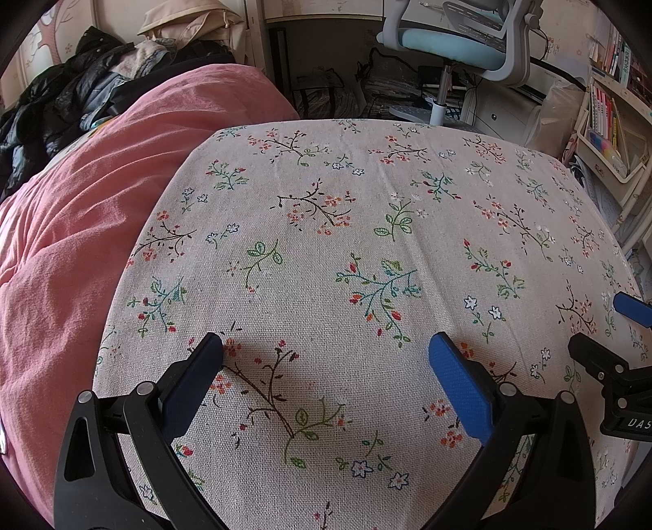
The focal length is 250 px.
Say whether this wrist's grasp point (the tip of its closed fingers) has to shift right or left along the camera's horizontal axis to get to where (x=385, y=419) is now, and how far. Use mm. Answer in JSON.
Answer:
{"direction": "right", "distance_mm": 26}

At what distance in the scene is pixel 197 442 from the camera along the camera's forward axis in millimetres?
79

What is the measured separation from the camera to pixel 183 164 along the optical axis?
0.189 metres

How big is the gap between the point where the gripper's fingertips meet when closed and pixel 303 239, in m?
0.053

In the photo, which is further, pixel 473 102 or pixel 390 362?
pixel 473 102

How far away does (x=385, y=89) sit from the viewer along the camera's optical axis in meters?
0.965

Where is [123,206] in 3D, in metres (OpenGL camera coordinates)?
(-0.154, 0.044, -0.143)

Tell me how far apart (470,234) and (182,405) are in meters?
0.180

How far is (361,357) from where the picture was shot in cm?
10.6

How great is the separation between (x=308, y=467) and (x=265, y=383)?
0.042 metres

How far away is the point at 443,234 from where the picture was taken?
146 millimetres

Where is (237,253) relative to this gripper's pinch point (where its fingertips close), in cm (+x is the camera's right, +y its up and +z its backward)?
(-5.0, 4.1, -0.7)

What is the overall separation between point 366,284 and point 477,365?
0.069 meters

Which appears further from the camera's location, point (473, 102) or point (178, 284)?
point (473, 102)

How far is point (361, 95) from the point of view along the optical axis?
0.999 meters

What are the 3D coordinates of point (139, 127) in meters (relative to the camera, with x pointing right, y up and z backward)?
(-0.205, 0.152, -0.190)

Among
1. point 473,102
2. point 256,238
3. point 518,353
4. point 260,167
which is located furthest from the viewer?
point 473,102

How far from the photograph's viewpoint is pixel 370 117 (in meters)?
1.015

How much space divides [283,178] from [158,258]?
0.105 metres

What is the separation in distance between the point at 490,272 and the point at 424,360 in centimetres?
7.2

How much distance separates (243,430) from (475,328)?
12.1 centimetres

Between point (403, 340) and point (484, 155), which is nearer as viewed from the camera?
point (403, 340)

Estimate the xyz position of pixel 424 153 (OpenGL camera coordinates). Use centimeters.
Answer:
(9.0, 10.1, -19.9)

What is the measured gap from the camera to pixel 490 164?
197 millimetres

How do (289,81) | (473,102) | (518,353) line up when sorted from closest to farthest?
(518,353) → (473,102) → (289,81)

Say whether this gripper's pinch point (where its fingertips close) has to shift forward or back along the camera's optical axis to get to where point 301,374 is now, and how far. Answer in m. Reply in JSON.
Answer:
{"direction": "back", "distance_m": 0.028}

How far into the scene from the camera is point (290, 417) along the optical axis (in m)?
0.091
